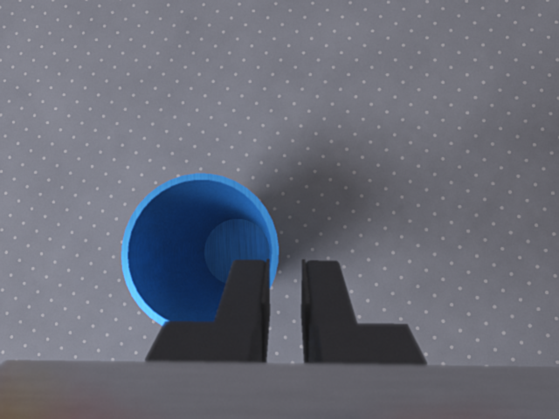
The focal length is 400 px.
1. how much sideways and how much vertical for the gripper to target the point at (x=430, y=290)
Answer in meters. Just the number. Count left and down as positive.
-0.096, 0.060
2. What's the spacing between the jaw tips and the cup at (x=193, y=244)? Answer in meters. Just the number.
0.129
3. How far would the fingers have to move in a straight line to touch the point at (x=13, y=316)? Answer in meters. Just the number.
0.247
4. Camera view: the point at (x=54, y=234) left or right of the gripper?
left
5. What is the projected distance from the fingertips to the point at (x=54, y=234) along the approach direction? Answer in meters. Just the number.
0.142
